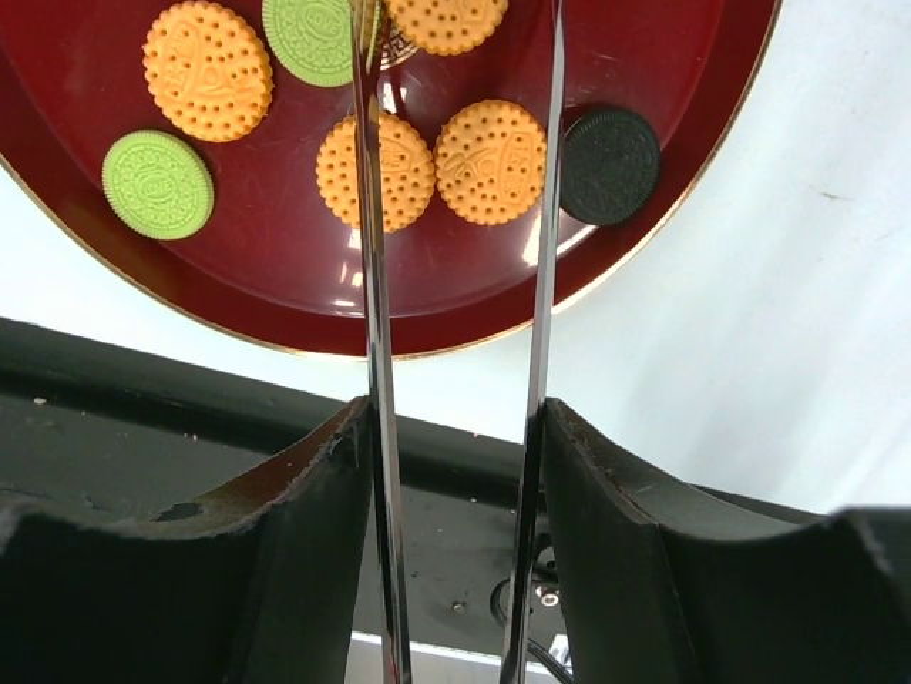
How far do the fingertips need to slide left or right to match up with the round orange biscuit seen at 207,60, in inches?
3.7 in left

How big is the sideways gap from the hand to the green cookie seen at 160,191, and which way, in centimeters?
12.4 cm left

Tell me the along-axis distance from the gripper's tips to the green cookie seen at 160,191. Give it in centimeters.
11.3 cm

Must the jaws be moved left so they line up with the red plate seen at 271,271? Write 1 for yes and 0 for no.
1

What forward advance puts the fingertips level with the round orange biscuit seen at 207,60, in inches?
5.2 in

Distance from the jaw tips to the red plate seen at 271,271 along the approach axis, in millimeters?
103 mm

